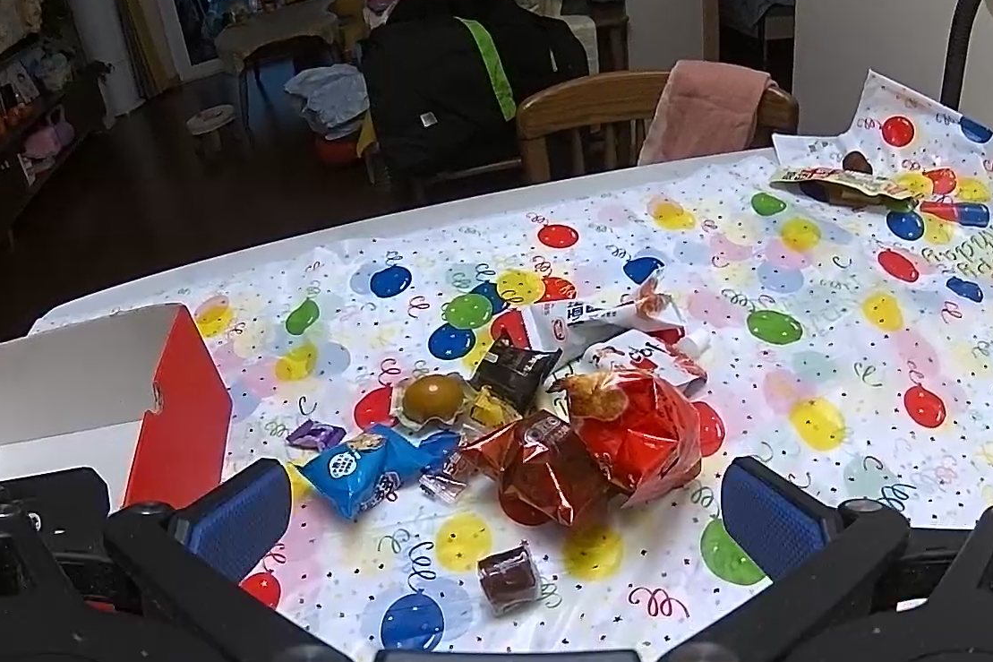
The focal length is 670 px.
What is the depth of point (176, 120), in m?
3.650
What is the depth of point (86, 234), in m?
2.580
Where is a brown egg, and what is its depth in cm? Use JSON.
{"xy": [436, 396], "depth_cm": 48.3}
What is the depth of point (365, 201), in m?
2.401
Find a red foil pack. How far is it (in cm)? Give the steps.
Pixel: (636, 420)
Edges: (592, 453), (680, 392)
Apparent size = √((680 - 592)² + (453 - 392)²) = 107 px
Actual size ≈ 6.2 cm
Distance = focal length · actual size / apparent size = 670 · 6.2 / 107 = 38.8 cm
